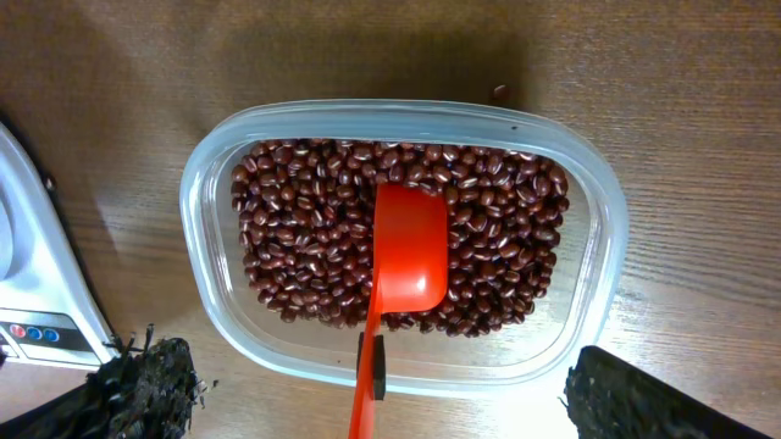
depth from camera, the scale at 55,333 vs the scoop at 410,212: farther
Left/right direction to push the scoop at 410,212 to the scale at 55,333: left.
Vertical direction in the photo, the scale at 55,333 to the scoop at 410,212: up.
